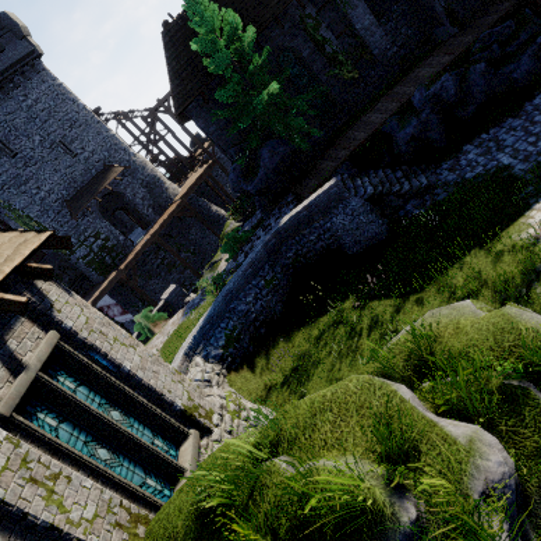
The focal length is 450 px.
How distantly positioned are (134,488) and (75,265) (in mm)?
30166

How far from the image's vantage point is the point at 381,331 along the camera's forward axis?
41.4 feet

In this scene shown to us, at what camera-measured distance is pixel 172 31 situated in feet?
75.3

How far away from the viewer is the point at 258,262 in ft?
54.6

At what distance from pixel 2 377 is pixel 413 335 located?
21.9 ft

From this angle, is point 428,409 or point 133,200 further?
point 133,200

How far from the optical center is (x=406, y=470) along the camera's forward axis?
4.72 metres

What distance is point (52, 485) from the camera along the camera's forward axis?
6526mm

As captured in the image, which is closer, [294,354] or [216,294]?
[294,354]

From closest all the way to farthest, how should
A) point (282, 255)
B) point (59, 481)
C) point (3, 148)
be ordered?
point (59, 481) → point (282, 255) → point (3, 148)

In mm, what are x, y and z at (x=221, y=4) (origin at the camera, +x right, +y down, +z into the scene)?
(-2354, -12934, 22218)

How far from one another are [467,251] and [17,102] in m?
33.2

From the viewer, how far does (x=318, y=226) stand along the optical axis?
1662cm

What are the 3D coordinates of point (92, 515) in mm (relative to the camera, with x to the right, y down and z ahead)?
(-2629, 3651, 6686)

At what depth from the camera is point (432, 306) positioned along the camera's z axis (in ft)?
38.8

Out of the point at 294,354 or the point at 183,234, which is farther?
the point at 183,234

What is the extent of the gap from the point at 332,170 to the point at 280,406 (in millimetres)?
10214

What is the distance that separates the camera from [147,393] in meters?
10.00

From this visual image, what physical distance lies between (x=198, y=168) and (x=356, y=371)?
36082mm

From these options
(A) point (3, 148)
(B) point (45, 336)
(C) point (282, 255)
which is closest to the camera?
(B) point (45, 336)

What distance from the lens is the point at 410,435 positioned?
4.93m

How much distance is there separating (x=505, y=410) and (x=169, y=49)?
912 inches

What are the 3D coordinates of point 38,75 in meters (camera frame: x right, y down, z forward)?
(-16.98, -14.26, 34.00)
